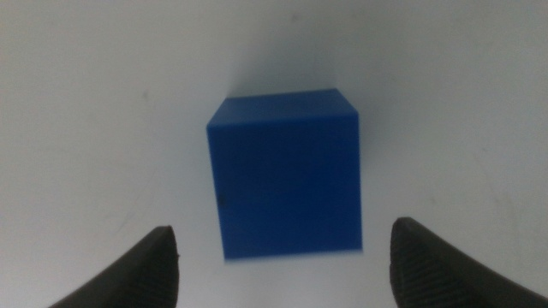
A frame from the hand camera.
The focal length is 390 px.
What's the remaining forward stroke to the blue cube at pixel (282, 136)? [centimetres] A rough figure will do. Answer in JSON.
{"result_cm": 2}
